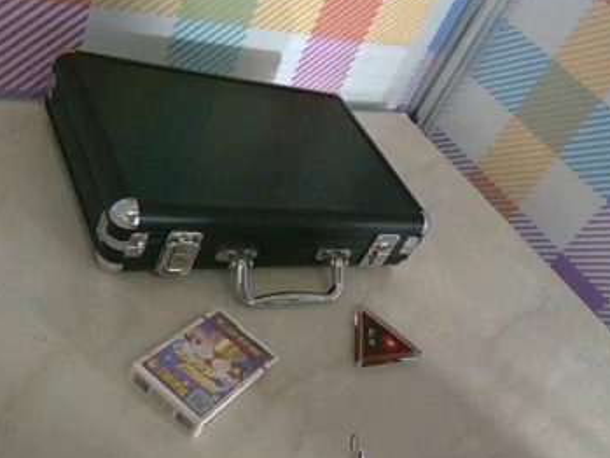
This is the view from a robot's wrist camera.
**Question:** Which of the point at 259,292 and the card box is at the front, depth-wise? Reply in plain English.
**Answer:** Of the point at 259,292 and the card box, the camera is closer to the card box.

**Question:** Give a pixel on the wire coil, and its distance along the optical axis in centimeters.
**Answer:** I can't find the wire coil in this picture.

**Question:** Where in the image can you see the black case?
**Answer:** 233,152

